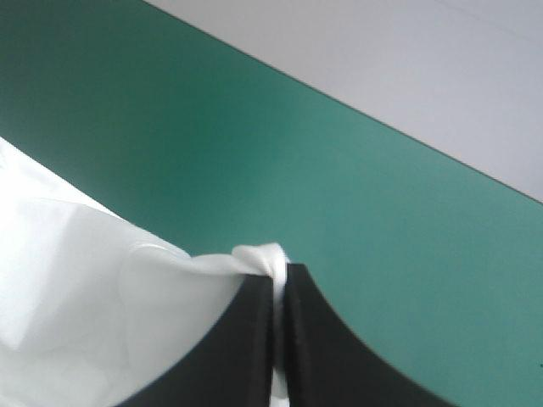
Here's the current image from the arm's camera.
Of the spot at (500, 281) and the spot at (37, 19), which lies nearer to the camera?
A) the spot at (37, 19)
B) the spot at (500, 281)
B)
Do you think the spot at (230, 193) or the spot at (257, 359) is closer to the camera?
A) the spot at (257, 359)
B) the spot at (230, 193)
A)
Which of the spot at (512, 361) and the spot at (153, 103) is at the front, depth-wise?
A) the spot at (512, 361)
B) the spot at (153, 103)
A)
